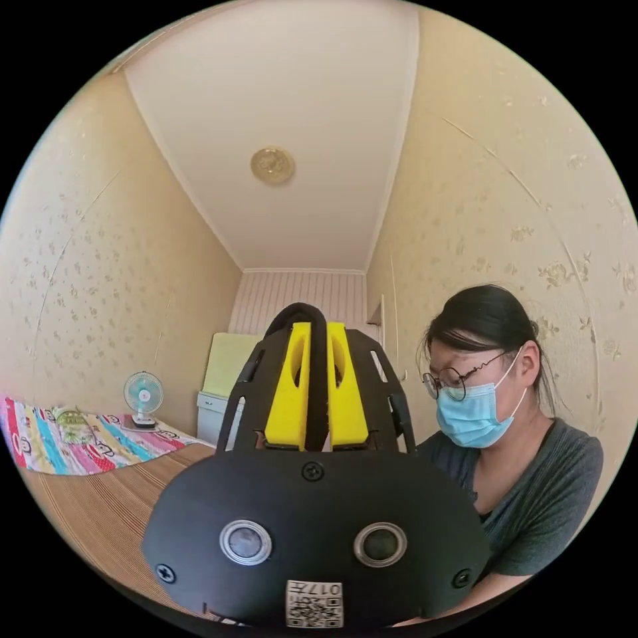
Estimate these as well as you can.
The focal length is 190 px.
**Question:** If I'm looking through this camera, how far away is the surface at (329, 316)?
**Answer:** 292.9 cm.

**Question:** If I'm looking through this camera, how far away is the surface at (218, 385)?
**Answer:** 223.2 cm.

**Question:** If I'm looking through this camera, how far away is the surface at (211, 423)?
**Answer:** 196.4 cm.

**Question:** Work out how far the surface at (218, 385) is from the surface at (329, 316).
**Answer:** 193.2 cm.

